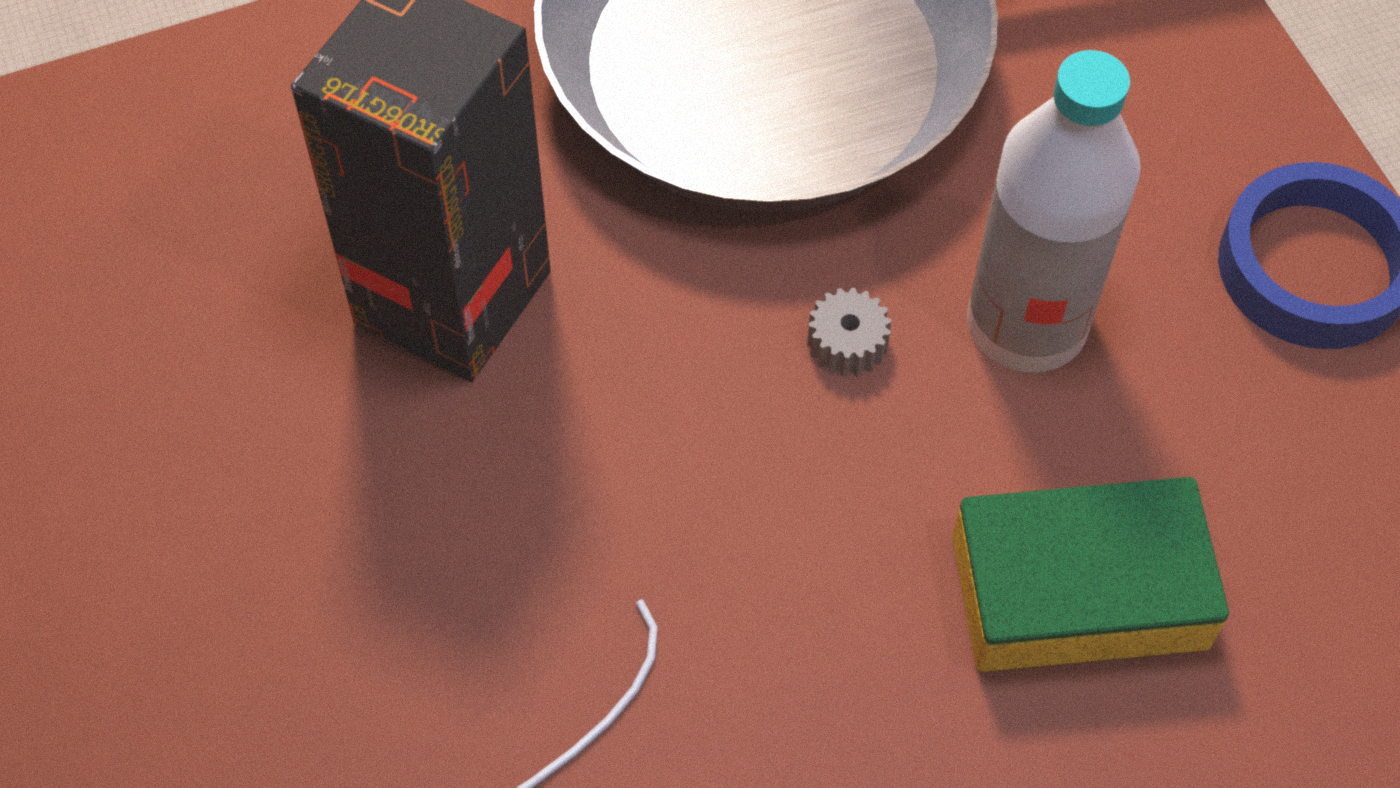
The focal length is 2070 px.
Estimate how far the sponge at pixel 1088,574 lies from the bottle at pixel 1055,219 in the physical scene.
15.9 cm
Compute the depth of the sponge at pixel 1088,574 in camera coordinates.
92.4 cm
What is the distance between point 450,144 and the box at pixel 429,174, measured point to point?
1.5 cm
